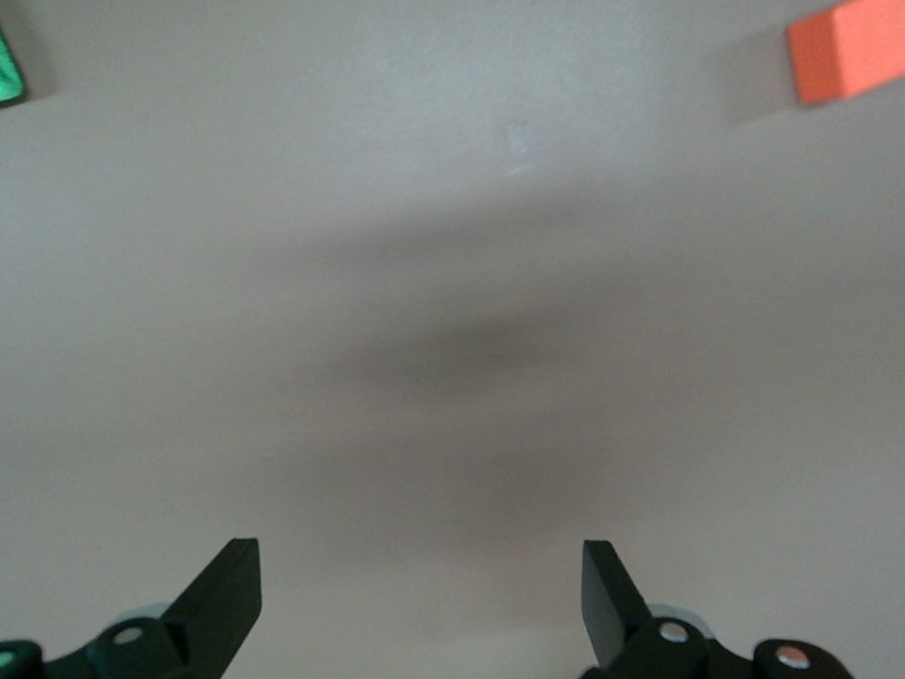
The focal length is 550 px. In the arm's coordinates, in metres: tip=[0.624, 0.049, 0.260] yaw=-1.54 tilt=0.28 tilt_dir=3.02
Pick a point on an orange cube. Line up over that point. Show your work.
Orange cube: at (846, 48)
Spot straight below the gripper: (457, 300)
Offset right in the picture: about 0.226 m
Offset up in the picture: about 0.158 m
Picture right, in the arm's axes = (cos(yaw), sin(yaw)) = (cos(-1.54), sin(-1.54)) = (0.031, -1.000)
Picture up, in the arm's axes = (-sin(yaw), cos(yaw)) = (1.000, 0.031)
Move = offset right * picture right + offset up * picture up = 0.226 * (0.031, -1.000) + 0.158 * (1.000, 0.031) = (0.165, -0.221) m
Target = tip + move = (0.624, 0.049) + (0.165, -0.221) = (0.789, -0.172) m
Distance to move = sqrt(0.165^2 + (-0.221)^2) = 0.276 m
Already lined up (within 0.02 m)? 0.276 >= 0.02, so no
